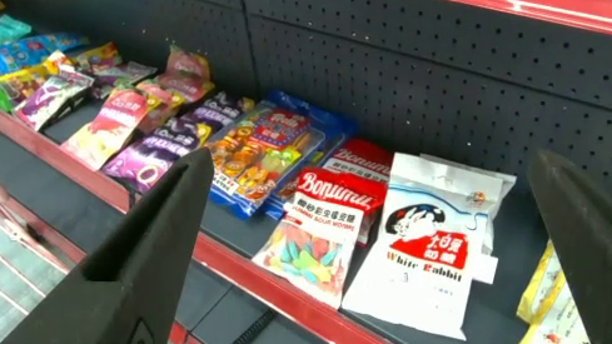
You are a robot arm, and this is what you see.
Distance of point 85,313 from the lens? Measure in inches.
Its depth is about 2.9in.
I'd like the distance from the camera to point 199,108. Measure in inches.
About 30.4in.
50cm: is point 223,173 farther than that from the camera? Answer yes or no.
Yes
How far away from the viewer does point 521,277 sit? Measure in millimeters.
490mm, roughly.
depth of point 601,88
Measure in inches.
I'd estimate 17.5in.
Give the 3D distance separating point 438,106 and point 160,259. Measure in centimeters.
It comes to 55.1cm.
